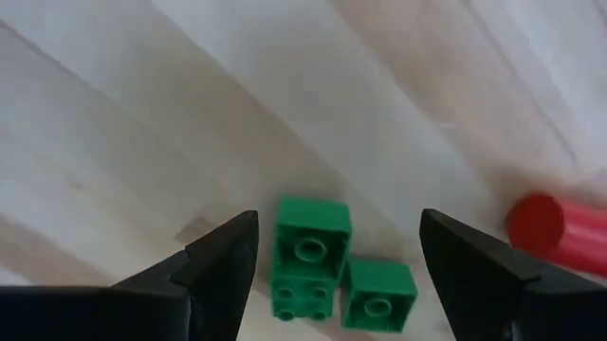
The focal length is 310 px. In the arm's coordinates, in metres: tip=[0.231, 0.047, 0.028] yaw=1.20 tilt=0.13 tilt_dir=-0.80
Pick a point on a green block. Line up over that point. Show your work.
Green block: at (380, 292)
Where the gripper would land: (334, 175)
Error right in the image ≈ 0.024 m
Error up in the image ≈ -0.050 m
Image right, in the arm's axes = (cos(yaw), sin(yaw)) = (cos(1.20), sin(1.20)) = (0.362, 0.932)
Image up, in the arm's axes = (-sin(yaw), cos(yaw)) = (-0.932, 0.362)
Move = error right × image right + error up × image up = 0.024 × (0.362, 0.932) + (-0.050) × (-0.932, 0.362) = (0.055, 0.004) m
New position = tip + move = (0.231, 0.047) + (0.055, 0.004) = (0.286, 0.051) m
Length of the move = √(0.055² + 0.004²) = 0.055 m
Lined up to begin with (within 0.02 m)? 0.055 ≥ 0.02, so no
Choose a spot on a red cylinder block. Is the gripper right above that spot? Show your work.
Red cylinder block: at (557, 227)
Where the gripper would land: (334, 175)
Error right in the image ≈ 0.092 m
Error up in the image ≈ -0.011 m
Image right, in the arm's axes = (cos(yaw), sin(yaw)) = (cos(1.20), sin(1.20)) = (0.362, 0.932)
Image up, in the arm's axes = (-sin(yaw), cos(yaw)) = (-0.932, 0.362)
Move = error right × image right + error up × image up = 0.092 × (0.362, 0.932) + (-0.011) × (-0.932, 0.362) = (0.044, 0.082) m
New position = tip + move = (0.231, 0.047) + (0.044, 0.082) = (0.275, 0.129) m
Length of the move = √(0.044² + 0.082²) = 0.093 m
Lined up (within 0.02 m)? 0.093 ≥ 0.02, so no
